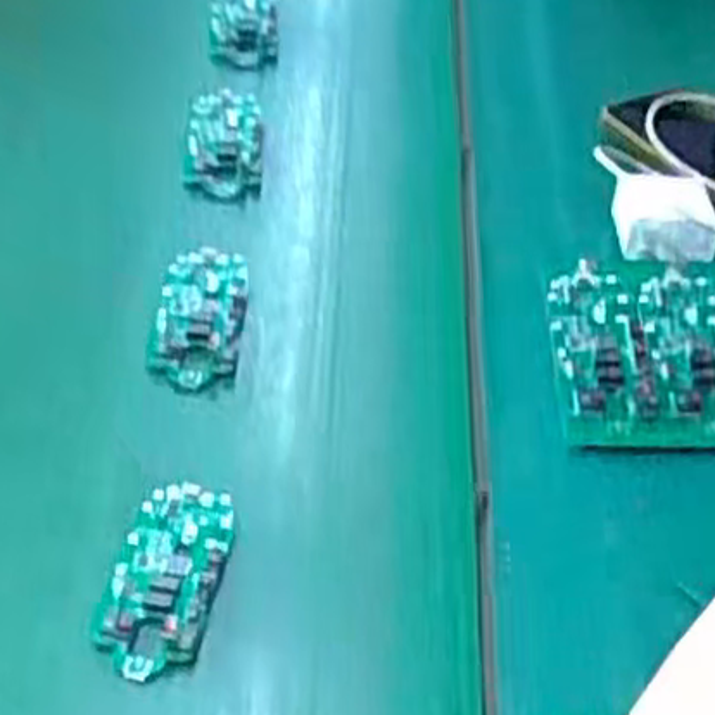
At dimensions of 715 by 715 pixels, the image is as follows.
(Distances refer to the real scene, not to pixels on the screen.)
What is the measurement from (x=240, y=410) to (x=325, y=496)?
6.2cm

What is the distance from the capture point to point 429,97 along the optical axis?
2.866 feet

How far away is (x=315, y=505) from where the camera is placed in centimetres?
62.4

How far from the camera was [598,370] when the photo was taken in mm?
632

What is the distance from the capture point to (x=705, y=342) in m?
0.648

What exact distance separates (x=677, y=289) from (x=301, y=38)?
31.3cm

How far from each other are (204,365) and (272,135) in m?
0.187

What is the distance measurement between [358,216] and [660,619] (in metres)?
0.308

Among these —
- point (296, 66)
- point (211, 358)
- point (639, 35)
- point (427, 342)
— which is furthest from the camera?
point (639, 35)

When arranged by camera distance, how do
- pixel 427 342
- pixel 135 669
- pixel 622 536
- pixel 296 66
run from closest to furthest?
pixel 135 669 < pixel 622 536 < pixel 427 342 < pixel 296 66

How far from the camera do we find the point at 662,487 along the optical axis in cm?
59.7

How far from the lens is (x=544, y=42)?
962mm

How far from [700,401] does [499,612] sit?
15.8 cm

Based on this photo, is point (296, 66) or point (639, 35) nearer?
point (296, 66)

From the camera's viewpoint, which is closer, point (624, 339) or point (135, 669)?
point (135, 669)

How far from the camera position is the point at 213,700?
0.528 meters

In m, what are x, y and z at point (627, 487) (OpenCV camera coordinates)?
(0.127, 0.061, 0.597)

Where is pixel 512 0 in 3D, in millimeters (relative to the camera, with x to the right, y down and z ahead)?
(114, -261, 960)

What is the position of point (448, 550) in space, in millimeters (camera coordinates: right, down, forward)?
(44, 94, 621)

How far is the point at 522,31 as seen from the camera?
974mm

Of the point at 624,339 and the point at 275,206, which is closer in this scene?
the point at 624,339

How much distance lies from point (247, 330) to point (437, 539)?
14.5 cm

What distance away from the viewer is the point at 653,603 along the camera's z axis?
550mm
